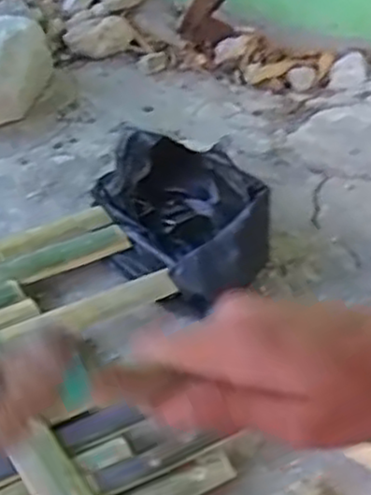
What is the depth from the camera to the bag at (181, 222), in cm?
70.2
